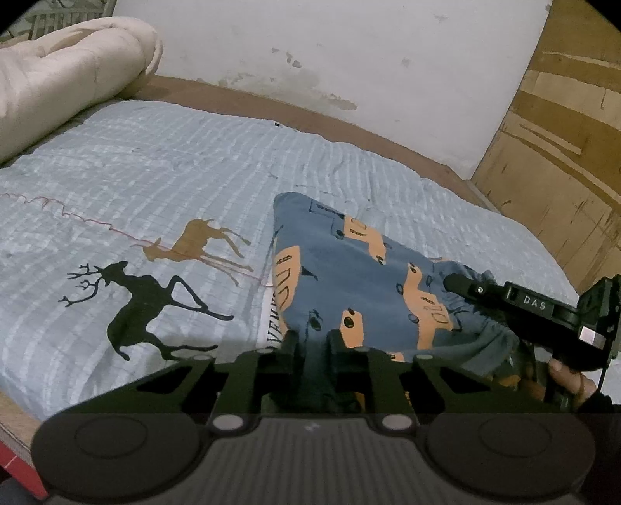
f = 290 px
[request] What's the straight distance from pixel (309, 283) over to the blue-and-orange pants @ (349, 272)? (Use missing if it's out of view.)
[reply] 39 millimetres
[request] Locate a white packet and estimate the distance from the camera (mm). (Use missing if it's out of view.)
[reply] missing
[request] What's the camera's distance to the printed deer @ (136, 306)? (Use missing if it's out of view.)
[reply] 148 millimetres
[request] How far is it from the striped blue bedspread @ (155, 175) over to pixel (357, 225)? (Use missing if it's out of view.)
[reply] 234 millimetres
